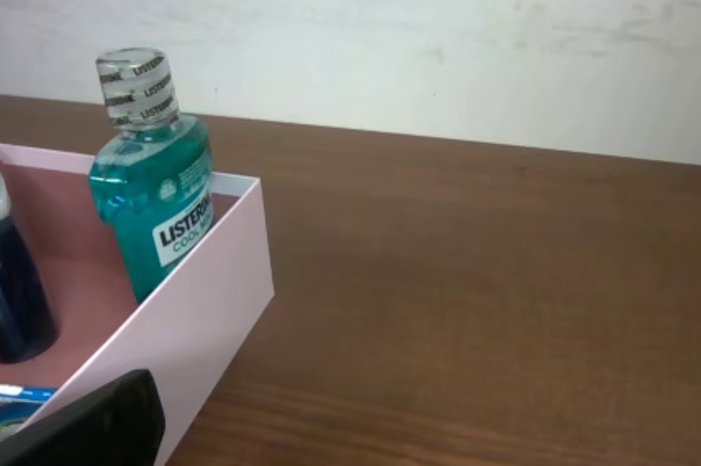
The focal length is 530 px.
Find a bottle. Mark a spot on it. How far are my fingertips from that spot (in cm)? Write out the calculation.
Where the fingertips would meet: pixel (415, 399), depth ≈ 9.5 cm
Bottle: pixel (149, 174), depth ≈ 25.7 cm
Forward = object depth - fingertip depth = 25.7 - 9.5 = 16.2 cm
Right of the fingertips ≈ -12.9 cm
Down from the fingertips ≈ -5.0 cm
Total distance = sqrt(forward^2 + right^2 + down^2) = sqrt(16.2^2 + (-12.9)^2 + (-5.0)^2) = 21.3 cm
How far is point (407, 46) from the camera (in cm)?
58.3
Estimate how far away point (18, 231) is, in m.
0.29
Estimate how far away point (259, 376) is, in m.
0.31
